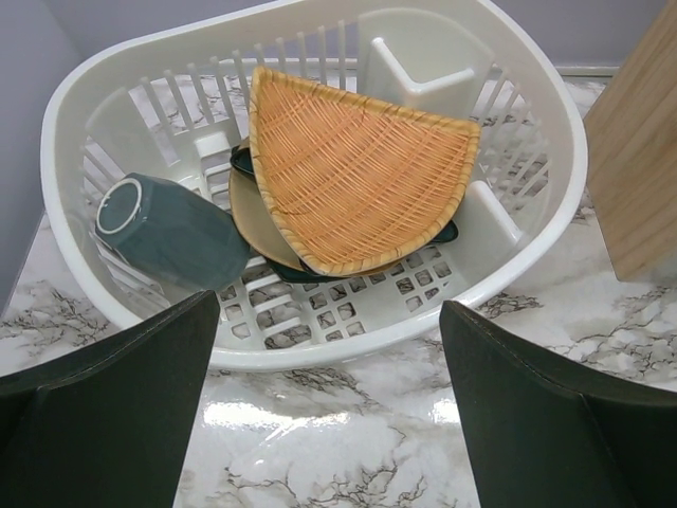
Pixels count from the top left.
Q1. If you removed whichever of the dark cup or the woven wedge is further right in the image, which would remain?
A1. the dark cup

Q2. Would moving the dark cup leftward in the camera view bring it horizontally closer to the woven wedge?
A2. no

